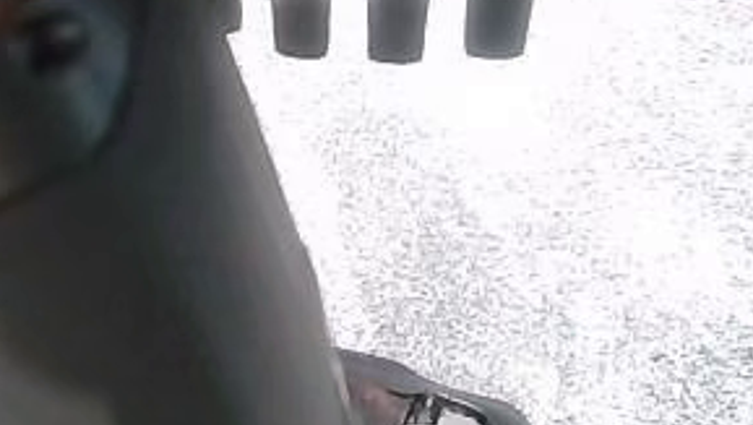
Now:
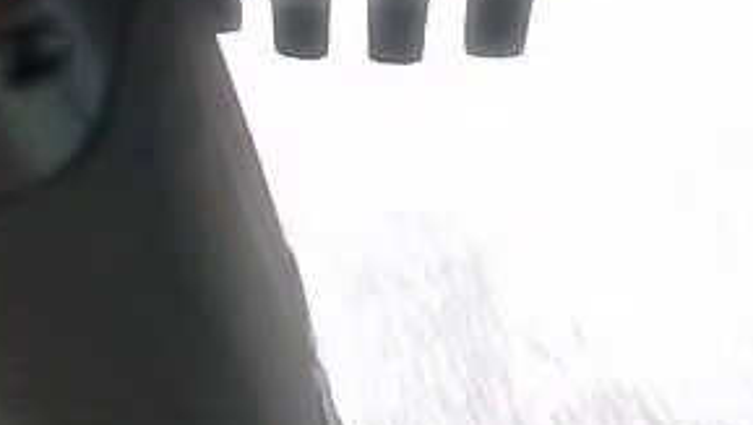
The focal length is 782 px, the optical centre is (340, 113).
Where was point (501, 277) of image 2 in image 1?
[360, 85]
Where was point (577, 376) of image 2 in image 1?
[421, 149]
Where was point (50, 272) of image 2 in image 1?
on the gripper
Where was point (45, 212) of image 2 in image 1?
on the gripper
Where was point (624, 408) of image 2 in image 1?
[455, 165]
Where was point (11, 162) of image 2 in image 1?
on the gripper
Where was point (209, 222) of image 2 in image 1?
on the gripper
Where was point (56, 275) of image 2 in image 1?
on the gripper
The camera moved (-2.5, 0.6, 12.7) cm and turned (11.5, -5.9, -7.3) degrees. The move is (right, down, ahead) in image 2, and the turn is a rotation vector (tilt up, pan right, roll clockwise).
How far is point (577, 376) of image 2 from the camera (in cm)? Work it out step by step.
Match in image 1: (421, 149)
Lens distortion: small
Corrected for the turn = (421, 149) rotated by (-11.5, 5.9, 7.3) degrees = (492, 328)
Parallax in x = 492 - 577 = -85 px
Pixels from centre = 492 - 340 = 152 px
Depth = (focal length · move right - pixels from centre · move ahead) / parallax = (782 · (-2.5) - 152 · 12.7) / (-85) = (-1955 - 1930.4) / (-85) = -3885.4 / (-85) = 45.7 cm
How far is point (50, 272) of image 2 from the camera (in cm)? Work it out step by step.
Match in image 1: it moves with the camera, so can't triangulate
Depth by eye ≈ 6.5 cm
